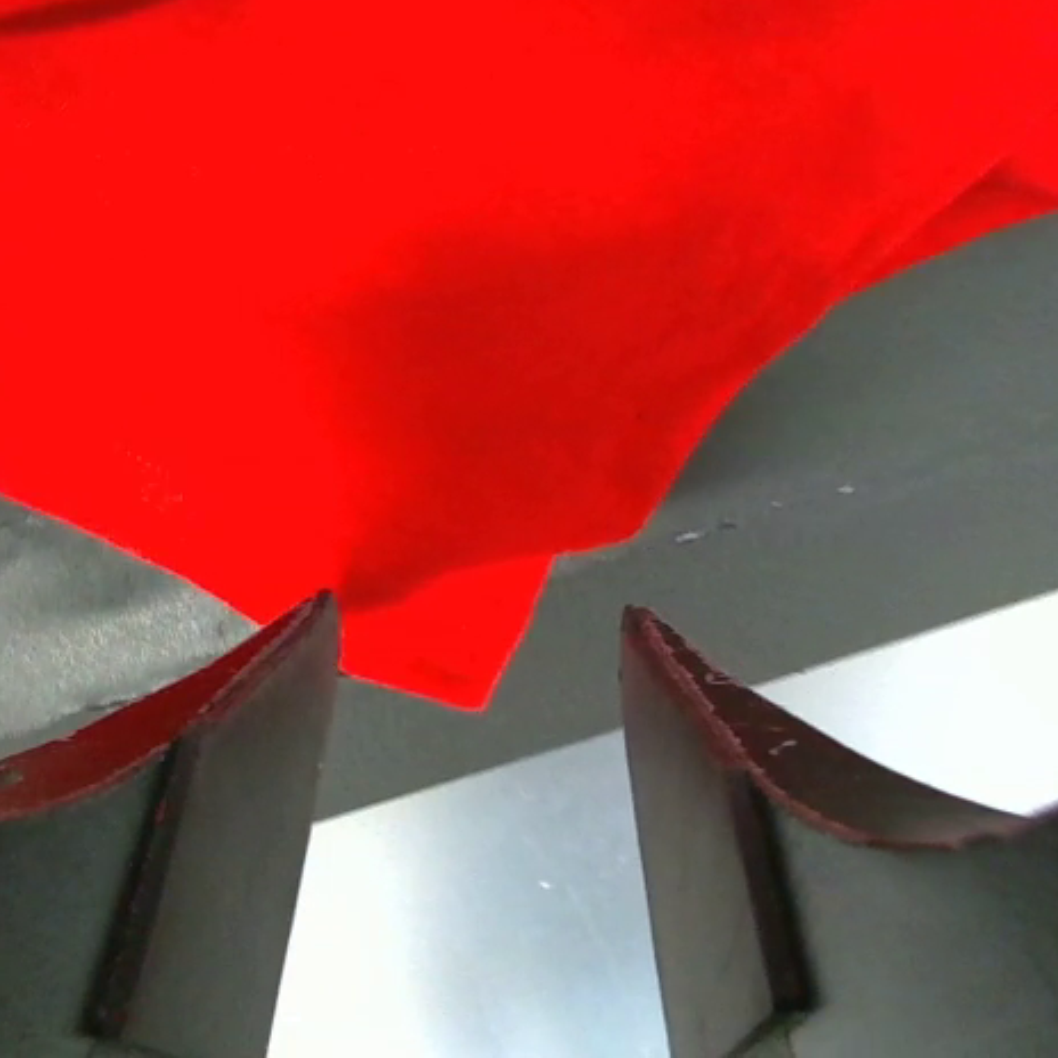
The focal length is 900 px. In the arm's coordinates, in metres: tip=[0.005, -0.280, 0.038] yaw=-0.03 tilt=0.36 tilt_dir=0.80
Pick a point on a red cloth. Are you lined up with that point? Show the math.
Red cloth: pixel (391, 265)
Where the gripper would land: (454, 553)
Gap right in the image ≈ -0.008 m
Gap up in the image ≈ 0.054 m
Image right, in the arm's axes = (cos(yaw), sin(yaw)) = (cos(-0.03), sin(-0.03)) = (1.000, -0.030)
Image up, in the arm's axes = (-sin(yaw), cos(yaw)) = (0.030, 1.000)
Move = gap right × image right + gap up × image up = -0.008 × (1.000, -0.030) + 0.054 × (0.030, 1.000) = (-0.006, 0.054) m
New position = tip + move = (0.005, -0.280) + (-0.006, 0.054) = (-0.001, -0.226) m
Length of the move = √((-0.006)² + 0.054²) = 0.054 m
Lined up (within 0.02 m)? 0.054 ≥ 0.02, so no
